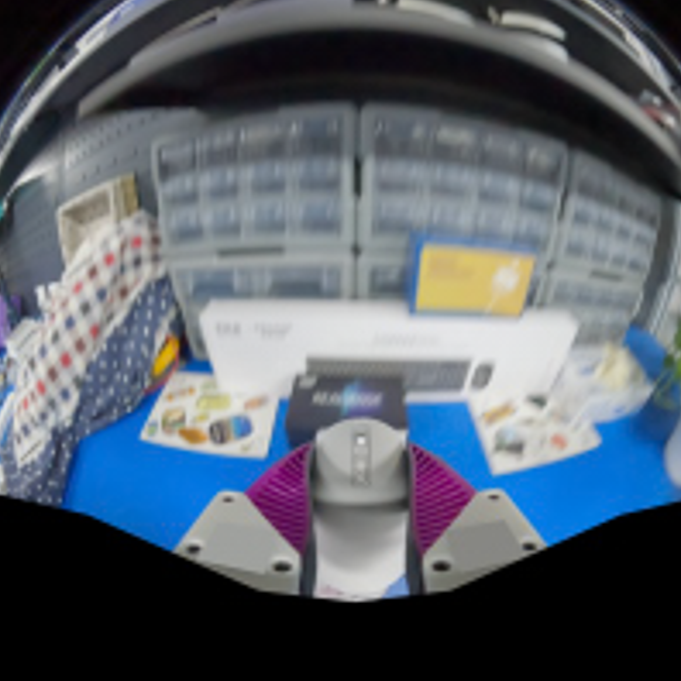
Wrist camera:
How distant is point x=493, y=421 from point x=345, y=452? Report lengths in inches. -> Approximately 13.0 in.
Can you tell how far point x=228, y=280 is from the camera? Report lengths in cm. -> Approximately 40.5 cm.
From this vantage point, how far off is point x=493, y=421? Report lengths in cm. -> Approximately 37.9 cm.
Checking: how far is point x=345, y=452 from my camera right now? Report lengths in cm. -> Approximately 13.7 cm.
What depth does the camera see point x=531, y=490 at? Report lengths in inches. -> Approximately 11.0 in.
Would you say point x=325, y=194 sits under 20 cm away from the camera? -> No.
